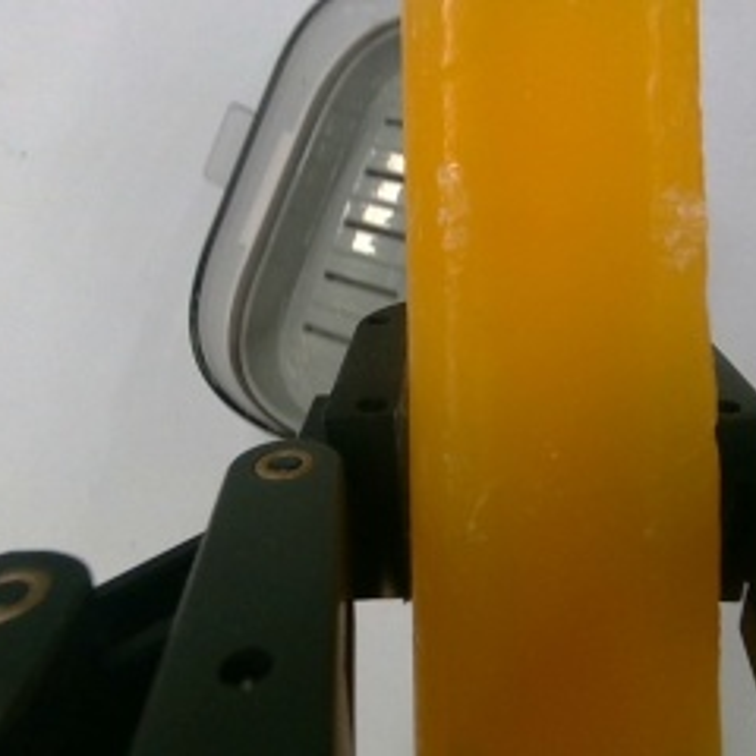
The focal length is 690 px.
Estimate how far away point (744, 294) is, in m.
0.215
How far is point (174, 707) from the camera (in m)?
0.048
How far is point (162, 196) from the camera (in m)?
0.237
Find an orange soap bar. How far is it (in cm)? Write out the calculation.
Location: (565, 533)
Edge pixels: (412, 380), (714, 375)
Size in pixels = sqrt((714 - 412)^2 + (380 - 375)^2) = 302 px
Physical size: about 3.4 cm
Depth = focal length * physical size / size in pixels = 690 * 3.4 / 302 = 7.8 cm
